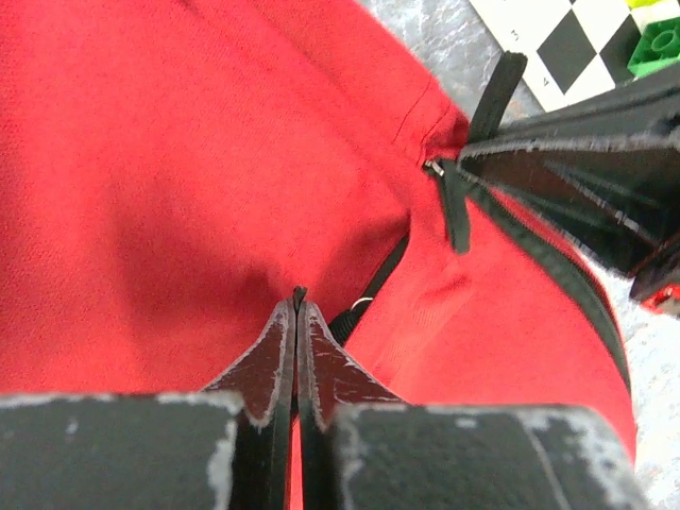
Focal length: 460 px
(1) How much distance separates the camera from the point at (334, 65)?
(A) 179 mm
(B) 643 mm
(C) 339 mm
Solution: A
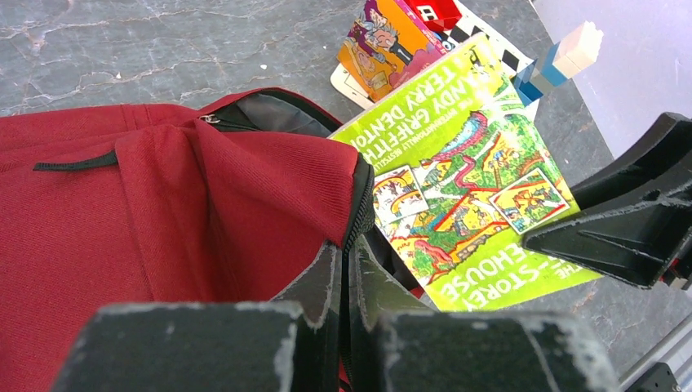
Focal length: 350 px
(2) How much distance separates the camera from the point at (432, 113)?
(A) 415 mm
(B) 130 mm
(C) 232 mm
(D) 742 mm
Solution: C
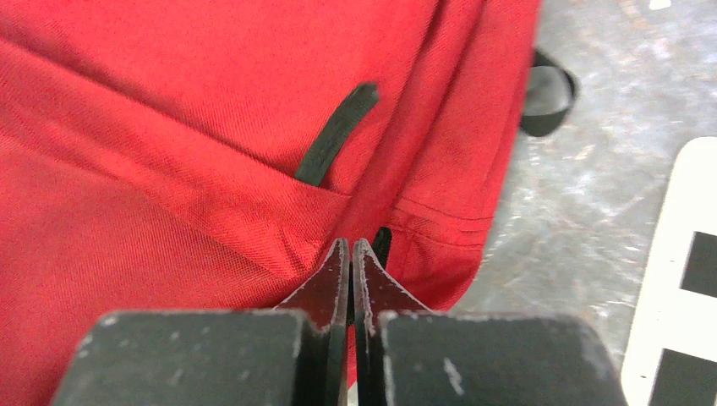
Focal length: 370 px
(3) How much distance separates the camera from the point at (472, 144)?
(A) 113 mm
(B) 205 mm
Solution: B
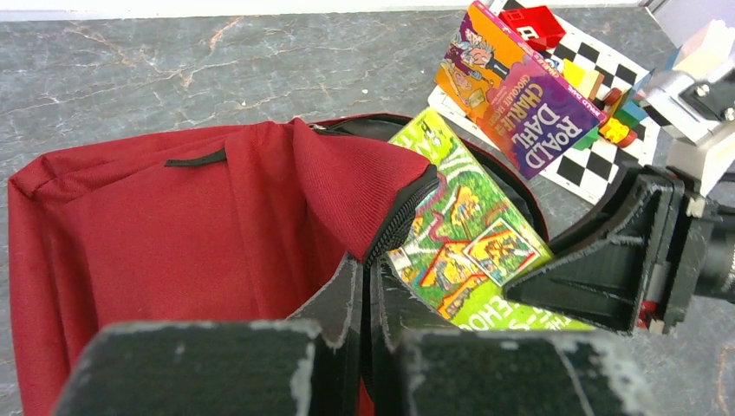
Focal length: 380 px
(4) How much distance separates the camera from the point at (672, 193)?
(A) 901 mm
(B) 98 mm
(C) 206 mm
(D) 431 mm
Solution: C
